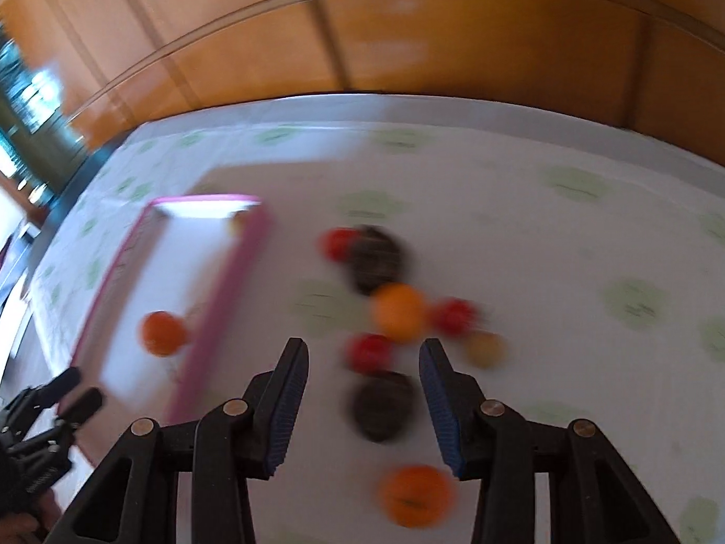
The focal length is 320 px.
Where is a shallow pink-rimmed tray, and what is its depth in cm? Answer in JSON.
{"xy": [182, 262], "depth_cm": 29.9}
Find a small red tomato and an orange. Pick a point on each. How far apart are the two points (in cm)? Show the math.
Small red tomato: at (371, 352), depth ≈ 19.2 cm
Orange: at (161, 330), depth ≈ 21.9 cm
Difference in the image plane ≈ 16.8 cm
Depth difference = 21.9 - 19.2 = 2.7 cm
Total distance = sqrt(difference in the image plane^2 + depth difference^2) = sqrt(16.8^2 + 2.7^2) = 17.0 cm
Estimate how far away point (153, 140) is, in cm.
54.6
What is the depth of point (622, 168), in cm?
23.0
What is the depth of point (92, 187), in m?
0.57
